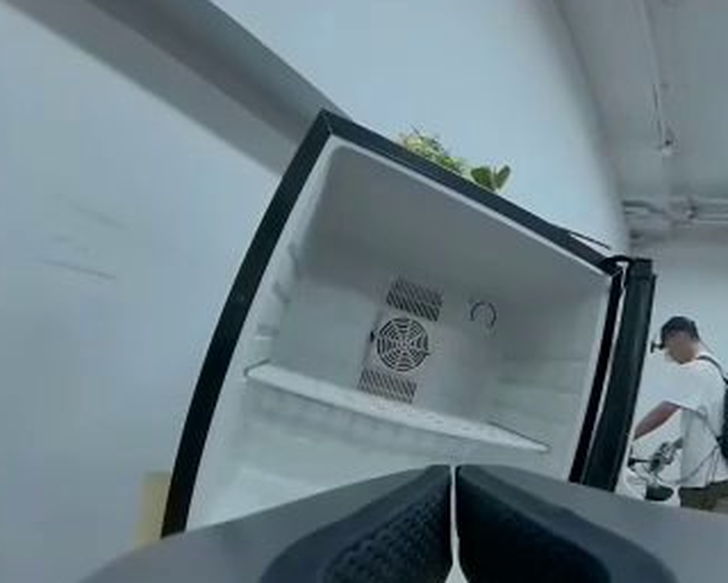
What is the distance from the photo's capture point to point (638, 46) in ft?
4.13

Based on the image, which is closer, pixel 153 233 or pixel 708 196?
pixel 153 233

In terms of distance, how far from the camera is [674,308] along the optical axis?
2.29 meters

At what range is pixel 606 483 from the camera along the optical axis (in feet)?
0.90

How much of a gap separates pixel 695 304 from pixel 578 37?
2470mm

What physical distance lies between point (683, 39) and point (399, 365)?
94.41 inches

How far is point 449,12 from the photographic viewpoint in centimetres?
89.6

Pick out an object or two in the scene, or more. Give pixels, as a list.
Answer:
- shelf [374,406]

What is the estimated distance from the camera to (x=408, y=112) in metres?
0.85

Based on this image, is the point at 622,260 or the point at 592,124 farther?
the point at 592,124

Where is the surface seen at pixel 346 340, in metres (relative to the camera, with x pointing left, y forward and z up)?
(0.025, 0.498, -0.070)

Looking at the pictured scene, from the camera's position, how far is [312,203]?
0.34 meters

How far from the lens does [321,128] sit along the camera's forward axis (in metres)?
0.32

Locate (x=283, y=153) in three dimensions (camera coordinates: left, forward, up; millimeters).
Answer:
(195, 788, 319)

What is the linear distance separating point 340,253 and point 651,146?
2576 millimetres

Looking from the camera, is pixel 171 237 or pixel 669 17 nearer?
pixel 171 237

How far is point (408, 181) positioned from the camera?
33.6 cm

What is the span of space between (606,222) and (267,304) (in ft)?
8.56
